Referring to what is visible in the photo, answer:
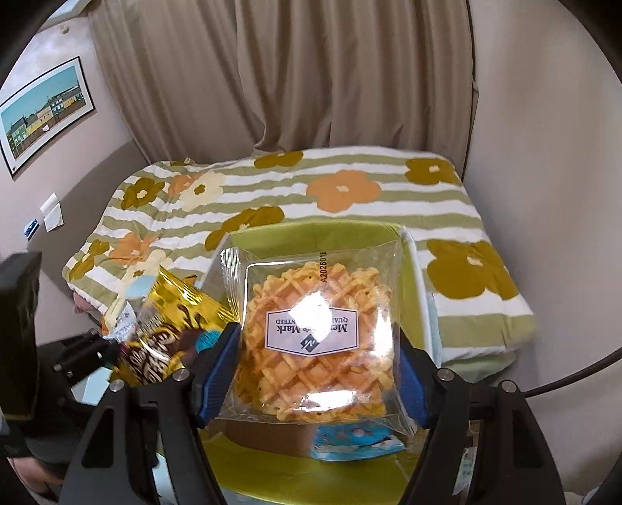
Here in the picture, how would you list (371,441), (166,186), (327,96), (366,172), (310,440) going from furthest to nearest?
(166,186), (327,96), (366,172), (310,440), (371,441)

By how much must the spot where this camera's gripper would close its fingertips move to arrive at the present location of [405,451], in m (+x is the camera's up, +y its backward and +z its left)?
(-0.143, -0.035, -0.089)

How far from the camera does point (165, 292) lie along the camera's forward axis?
152 mm

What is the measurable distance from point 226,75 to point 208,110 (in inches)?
10.95

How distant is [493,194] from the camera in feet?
2.51

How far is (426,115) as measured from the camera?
984mm

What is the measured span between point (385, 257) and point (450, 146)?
4.288 ft

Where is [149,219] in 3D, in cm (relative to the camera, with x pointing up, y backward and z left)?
(24.7, -102.1, 85.8)

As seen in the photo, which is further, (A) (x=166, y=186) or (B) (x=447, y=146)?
(A) (x=166, y=186)

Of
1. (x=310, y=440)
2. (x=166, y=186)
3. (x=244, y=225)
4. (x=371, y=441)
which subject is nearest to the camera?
(x=371, y=441)

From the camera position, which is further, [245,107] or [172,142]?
[172,142]

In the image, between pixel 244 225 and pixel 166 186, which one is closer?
pixel 244 225

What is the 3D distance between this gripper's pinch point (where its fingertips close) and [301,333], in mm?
32

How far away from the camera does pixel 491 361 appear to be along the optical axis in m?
0.44

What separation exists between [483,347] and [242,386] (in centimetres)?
52.0

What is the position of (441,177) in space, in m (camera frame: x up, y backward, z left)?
(0.370, -0.842, -0.537)

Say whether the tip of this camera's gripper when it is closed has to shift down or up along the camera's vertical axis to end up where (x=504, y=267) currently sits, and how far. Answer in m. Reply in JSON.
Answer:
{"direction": "up", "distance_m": 0.032}

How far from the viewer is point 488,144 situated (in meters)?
0.74

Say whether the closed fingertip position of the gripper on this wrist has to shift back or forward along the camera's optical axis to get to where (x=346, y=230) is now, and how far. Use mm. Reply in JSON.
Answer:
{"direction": "forward", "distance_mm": 187}

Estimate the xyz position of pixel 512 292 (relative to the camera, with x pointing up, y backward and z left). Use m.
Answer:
(-0.063, -0.418, -0.481)

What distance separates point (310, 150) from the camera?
111.4 cm

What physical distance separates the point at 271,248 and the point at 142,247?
921mm

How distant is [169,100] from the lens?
1091 millimetres

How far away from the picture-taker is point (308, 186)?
3.115ft

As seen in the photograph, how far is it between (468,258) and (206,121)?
1597 millimetres

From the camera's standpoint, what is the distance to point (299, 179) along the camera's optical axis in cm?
100.3

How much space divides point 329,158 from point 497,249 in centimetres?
86.7
